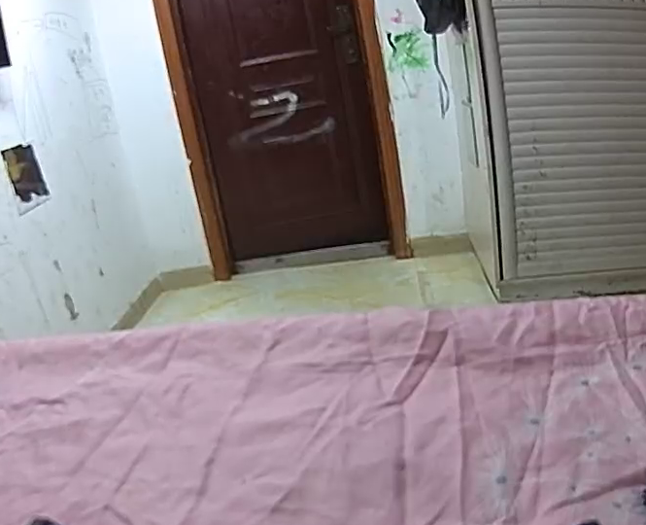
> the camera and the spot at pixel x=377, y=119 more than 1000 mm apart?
Yep.
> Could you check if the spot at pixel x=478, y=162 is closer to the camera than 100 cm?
Nope.
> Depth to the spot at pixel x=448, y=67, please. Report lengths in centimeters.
Around 222.1 cm.
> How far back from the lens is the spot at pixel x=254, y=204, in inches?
Approximately 107.9 in.
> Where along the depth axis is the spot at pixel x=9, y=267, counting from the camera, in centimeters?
165.4 cm.
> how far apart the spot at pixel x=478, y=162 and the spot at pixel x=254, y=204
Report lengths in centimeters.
About 109.2 cm, straight-line.
